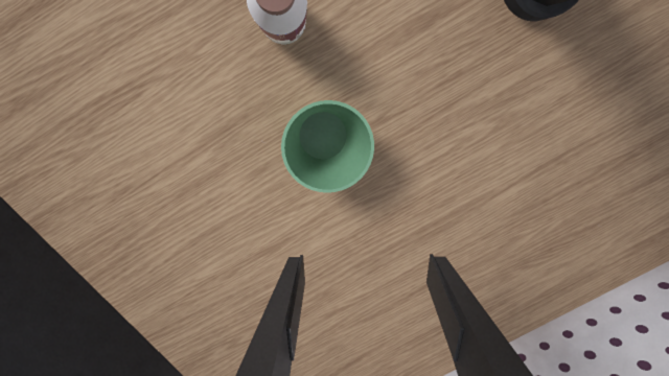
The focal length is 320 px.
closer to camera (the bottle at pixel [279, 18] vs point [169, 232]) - the bottle at pixel [279, 18]
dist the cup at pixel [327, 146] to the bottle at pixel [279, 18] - 6 inches
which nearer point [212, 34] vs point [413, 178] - point [212, 34]
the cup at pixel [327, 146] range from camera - 14 inches
